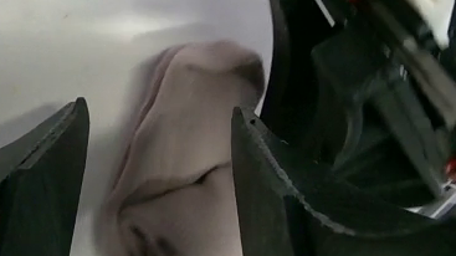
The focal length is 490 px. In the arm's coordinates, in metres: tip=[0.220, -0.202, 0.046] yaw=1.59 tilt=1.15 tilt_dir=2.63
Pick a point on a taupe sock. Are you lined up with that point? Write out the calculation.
Taupe sock: pixel (170, 240)
Going straight down, the gripper lands at: (82, 107)
Gap right in the image ≈ 0.018 m
Gap up in the image ≈ -0.045 m
Image right, in the arm's axes = (cos(yaw), sin(yaw)) = (cos(1.59), sin(1.59)) = (-0.019, 1.000)
Image up, in the arm's axes = (-sin(yaw), cos(yaw)) = (-1.000, -0.019)
Move = gap right * image right + gap up * image up = 0.018 * (-0.019, 1.000) + (-0.045) * (-1.000, -0.019) = (0.045, 0.019) m
Target = tip + move = (0.220, -0.202) + (0.045, 0.019) = (0.265, -0.183) m
Distance to move = sqrt(0.045^2 + 0.019^2) = 0.049 m
Lined up (within 0.02 m)? 0.049 >= 0.02, so no
